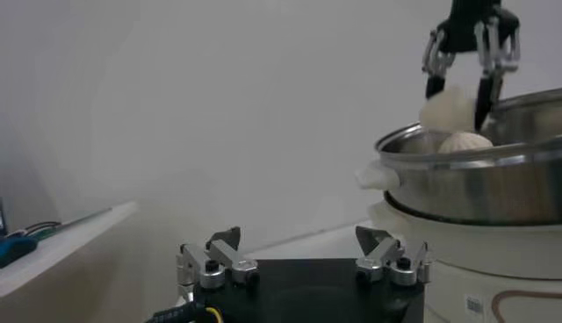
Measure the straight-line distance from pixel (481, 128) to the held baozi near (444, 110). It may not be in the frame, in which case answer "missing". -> Approximately 44 mm
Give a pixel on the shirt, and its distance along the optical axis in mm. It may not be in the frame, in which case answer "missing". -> missing
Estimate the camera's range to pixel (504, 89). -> Approximately 626 mm
